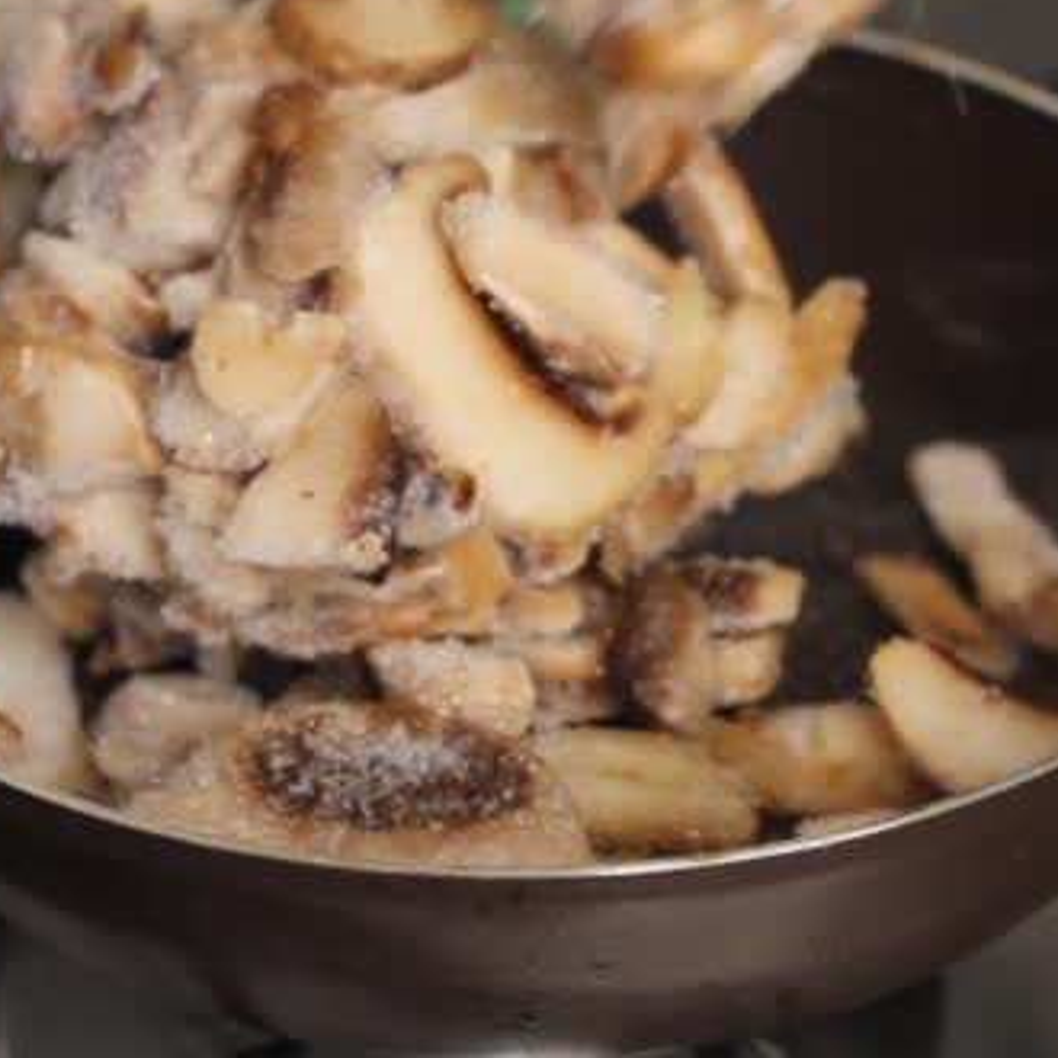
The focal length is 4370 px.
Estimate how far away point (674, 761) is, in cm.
50.2
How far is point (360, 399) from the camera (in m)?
0.49
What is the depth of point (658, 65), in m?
0.46
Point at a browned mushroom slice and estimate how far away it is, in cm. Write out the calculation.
Pixel: (373, 790)
Opposite edges: (133, 796), (575, 812)
Size in the image = √((575 - 133)² + (812 - 796)²) = 442 px
Real size ≈ 4.8 cm
Depth = focal length × real size / size in the image = 4370 × 4.8 / 442 = 47.5 cm
